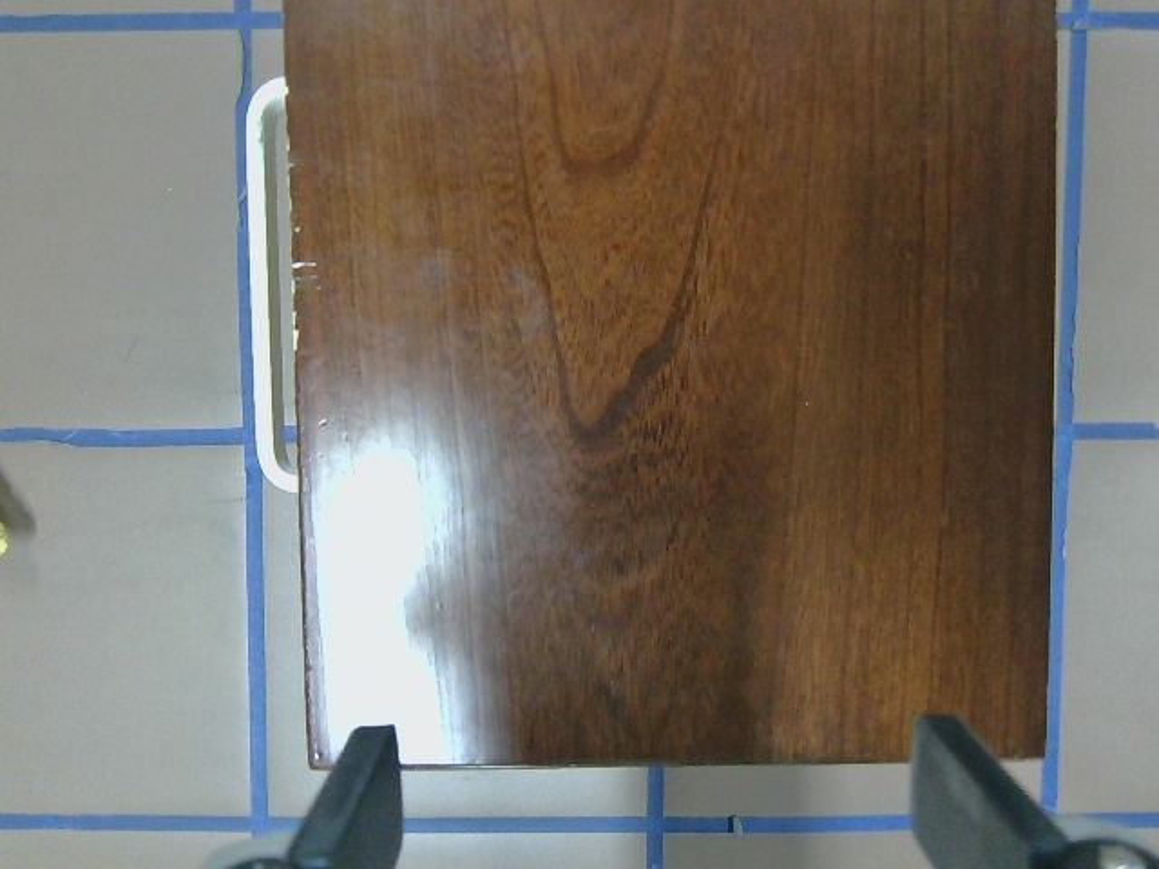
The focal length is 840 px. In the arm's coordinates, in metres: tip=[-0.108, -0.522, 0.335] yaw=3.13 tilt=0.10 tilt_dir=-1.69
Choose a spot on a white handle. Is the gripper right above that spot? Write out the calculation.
White handle: at (267, 107)
Spot straight below the gripper: (619, 597)
Error right in the image ≈ -0.140 m
Error up in the image ≈ 0.195 m
Image right, in the arm's axes = (cos(yaw), sin(yaw)) = (cos(3.13), sin(3.13)) = (-1.000, 0.012)
Image up, in the arm's axes = (-sin(yaw), cos(yaw)) = (-0.012, -1.000)
Move = error right · image right + error up · image up = -0.140 · (-1.000, 0.012) + 0.195 · (-0.012, -1.000) = (0.138, -0.197) m
Target = tip + move = (-0.108, -0.522) + (0.138, -0.197) = (0.030, -0.719) m
Distance to move = √(0.138² + (-0.197)²) = 0.241 m
Lined up (within 0.02 m)? 0.241 ≥ 0.02, so no
